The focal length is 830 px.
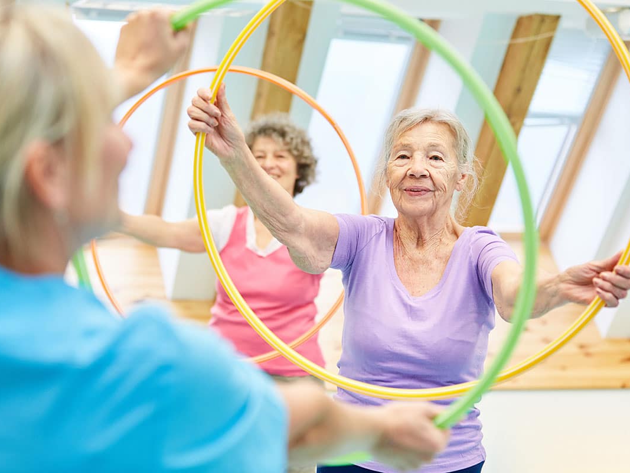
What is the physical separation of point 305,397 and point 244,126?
3.38 m

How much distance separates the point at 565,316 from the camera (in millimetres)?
5304

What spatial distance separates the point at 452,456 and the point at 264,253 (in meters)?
1.35

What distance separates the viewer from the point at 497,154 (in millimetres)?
4675

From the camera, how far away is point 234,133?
2136 mm

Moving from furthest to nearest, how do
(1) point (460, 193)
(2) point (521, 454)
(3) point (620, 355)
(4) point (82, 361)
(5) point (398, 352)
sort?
(3) point (620, 355)
(2) point (521, 454)
(1) point (460, 193)
(5) point (398, 352)
(4) point (82, 361)

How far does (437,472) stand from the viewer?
2073 mm

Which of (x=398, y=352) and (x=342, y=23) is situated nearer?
(x=398, y=352)

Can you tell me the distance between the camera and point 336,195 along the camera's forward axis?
18.2ft

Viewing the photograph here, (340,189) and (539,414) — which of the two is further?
(340,189)

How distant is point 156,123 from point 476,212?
78.0 inches

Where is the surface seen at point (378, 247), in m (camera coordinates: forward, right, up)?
(2.23, 0.17, -0.03)

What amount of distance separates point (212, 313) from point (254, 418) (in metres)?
2.34

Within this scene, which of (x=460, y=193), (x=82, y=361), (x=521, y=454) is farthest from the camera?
(x=521, y=454)

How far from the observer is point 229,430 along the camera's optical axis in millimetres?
934

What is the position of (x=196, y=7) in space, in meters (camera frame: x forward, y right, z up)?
(1.84, -0.26, 0.51)

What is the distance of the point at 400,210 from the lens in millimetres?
2281

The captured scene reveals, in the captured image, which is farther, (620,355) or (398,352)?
(620,355)

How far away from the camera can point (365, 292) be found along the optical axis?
218 cm

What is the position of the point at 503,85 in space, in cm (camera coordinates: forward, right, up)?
(444, 100, 80)

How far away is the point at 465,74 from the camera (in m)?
1.60

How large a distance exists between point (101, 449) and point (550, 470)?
11.5ft

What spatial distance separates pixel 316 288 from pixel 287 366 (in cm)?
33
